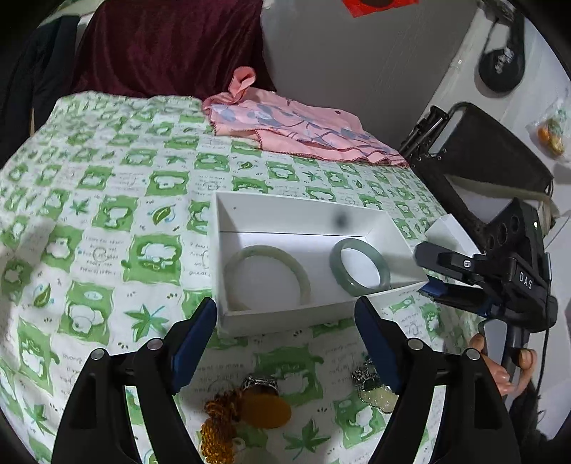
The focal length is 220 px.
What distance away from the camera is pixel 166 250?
15.3 cm

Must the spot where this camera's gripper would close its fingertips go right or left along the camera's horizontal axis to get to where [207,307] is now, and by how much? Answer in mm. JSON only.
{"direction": "left", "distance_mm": 39}

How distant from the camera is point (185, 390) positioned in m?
0.099

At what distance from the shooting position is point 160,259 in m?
0.147

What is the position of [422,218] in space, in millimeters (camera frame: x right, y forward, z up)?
(264, 369, 48)

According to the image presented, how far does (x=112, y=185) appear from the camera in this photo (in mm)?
168

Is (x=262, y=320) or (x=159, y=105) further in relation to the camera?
(x=159, y=105)

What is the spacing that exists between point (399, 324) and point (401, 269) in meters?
0.057

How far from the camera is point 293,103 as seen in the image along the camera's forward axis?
1.905 ft

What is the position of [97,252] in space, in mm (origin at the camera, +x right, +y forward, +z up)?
(-149, 125, -7)

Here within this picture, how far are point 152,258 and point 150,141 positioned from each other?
19.6cm

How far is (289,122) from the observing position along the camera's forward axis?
15.29 inches

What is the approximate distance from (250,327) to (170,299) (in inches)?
2.36

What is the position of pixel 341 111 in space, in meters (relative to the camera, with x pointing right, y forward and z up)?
(0.193, 0.657, 0.466)

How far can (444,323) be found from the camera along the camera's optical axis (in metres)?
0.210

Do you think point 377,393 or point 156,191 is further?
point 156,191

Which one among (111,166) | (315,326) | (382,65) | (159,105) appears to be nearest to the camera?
(315,326)

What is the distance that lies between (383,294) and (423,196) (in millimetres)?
434

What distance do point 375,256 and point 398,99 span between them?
2.638 feet

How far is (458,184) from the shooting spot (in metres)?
0.553

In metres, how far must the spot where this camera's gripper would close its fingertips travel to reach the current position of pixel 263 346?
0.039

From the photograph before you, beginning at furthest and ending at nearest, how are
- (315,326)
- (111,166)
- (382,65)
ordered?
(382,65) > (111,166) > (315,326)

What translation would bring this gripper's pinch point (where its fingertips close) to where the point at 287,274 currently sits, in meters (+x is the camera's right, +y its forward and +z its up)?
(0.001, 0.052, 0.009)

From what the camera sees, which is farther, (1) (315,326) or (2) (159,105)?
(2) (159,105)

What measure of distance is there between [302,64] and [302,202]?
0.638 meters

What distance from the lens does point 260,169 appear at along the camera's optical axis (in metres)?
0.272

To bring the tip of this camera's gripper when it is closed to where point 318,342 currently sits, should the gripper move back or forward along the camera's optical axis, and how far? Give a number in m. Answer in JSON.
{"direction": "forward", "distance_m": 0.021}
